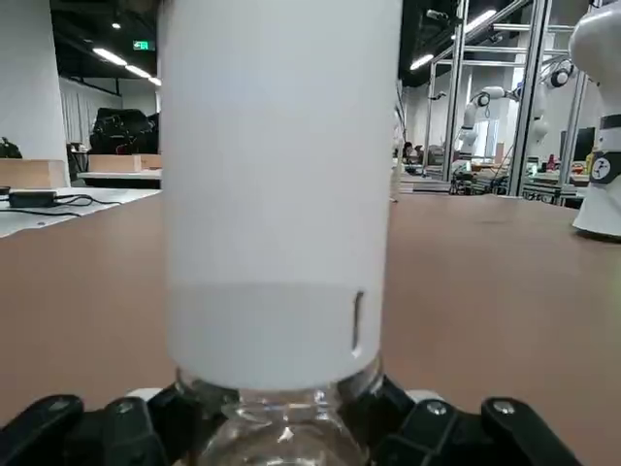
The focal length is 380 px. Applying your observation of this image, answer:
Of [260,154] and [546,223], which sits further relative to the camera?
[546,223]

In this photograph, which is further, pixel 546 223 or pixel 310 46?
pixel 546 223

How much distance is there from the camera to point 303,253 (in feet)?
0.308

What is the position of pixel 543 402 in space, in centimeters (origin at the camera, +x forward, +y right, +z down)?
(21.2, 13.2, 9.3)

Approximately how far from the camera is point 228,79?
86mm

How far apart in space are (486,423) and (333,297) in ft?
0.163

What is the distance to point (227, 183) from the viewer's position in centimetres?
9.0

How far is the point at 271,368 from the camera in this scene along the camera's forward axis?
0.098 m

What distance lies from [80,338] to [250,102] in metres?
0.256

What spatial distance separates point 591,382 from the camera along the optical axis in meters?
0.233

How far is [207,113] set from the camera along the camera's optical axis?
8.9 cm

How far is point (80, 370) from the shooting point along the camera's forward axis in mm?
227

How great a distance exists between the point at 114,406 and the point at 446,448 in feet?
0.289

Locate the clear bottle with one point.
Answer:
(282, 442)

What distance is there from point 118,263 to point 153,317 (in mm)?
175

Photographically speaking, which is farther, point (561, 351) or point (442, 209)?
point (442, 209)

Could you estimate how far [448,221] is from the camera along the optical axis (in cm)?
79.4

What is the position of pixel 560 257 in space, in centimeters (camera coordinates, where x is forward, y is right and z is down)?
(53.1, 35.3, 2.8)
